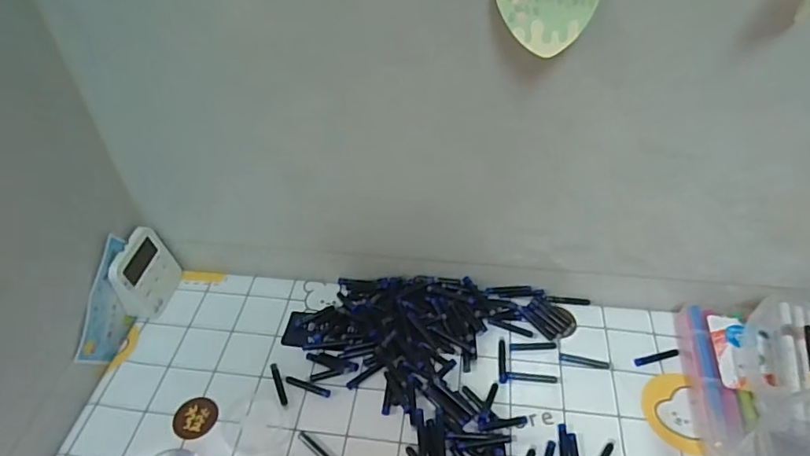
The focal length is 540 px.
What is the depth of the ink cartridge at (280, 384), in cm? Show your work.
Edges: (272, 363), (285, 406)
True size ≈ 4.3 cm
Size in the image = √((285 − 272)² + (406 − 363)²) = 45 px
Distance from the camera = focal length × true size / size in the image = 540 × 4.3 / 45 = 51.6 cm
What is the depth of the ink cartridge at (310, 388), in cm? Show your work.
Edges: (284, 378), (330, 395)
True size ≈ 4.6 cm
Size in the image = √((330 − 284)² + (395 − 378)²) = 49 px
Distance from the camera = focal length × true size / size in the image = 540 × 4.6 / 49 = 50.7 cm
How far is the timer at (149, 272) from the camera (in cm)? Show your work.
Edges: (166, 247), (123, 308)
True size ≈ 8.0 cm
Size in the image = √((166 − 123)² + (308 − 247)²) = 75 px
Distance from the camera = focal length × true size / size in the image = 540 × 8.0 / 75 = 57.6 cm
